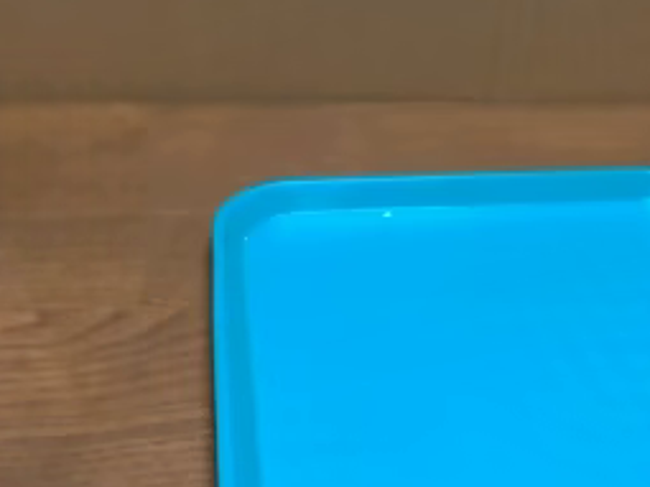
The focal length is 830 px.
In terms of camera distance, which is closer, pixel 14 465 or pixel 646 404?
pixel 14 465

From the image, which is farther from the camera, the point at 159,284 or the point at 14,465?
the point at 159,284

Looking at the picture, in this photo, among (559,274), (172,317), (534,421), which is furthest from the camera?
(559,274)

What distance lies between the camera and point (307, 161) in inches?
20.92

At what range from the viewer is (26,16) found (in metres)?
0.566

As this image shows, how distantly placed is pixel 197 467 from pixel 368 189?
0.694 feet

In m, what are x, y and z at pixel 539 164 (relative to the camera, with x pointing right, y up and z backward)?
(0.139, 0.052, -0.540)

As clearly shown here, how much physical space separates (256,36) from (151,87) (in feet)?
0.282

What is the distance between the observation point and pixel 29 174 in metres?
0.504

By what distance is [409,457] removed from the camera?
32.1 centimetres

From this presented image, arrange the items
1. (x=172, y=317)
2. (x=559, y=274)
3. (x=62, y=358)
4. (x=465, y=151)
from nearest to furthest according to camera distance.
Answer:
(x=62, y=358)
(x=172, y=317)
(x=559, y=274)
(x=465, y=151)

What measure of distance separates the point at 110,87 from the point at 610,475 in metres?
0.435

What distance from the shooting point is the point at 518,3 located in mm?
589

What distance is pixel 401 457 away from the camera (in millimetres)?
321

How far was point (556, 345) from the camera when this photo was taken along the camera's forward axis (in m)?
0.381

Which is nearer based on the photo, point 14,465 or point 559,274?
point 14,465

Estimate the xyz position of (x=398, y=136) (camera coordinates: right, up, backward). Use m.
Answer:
(0.051, 0.074, -0.570)

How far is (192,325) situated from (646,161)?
331 mm

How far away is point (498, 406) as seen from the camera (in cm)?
34.6

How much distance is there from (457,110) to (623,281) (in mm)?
222

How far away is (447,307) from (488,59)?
0.273 m

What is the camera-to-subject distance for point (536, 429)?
1.105ft

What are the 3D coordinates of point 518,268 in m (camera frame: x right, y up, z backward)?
(0.100, -0.013, -0.433)
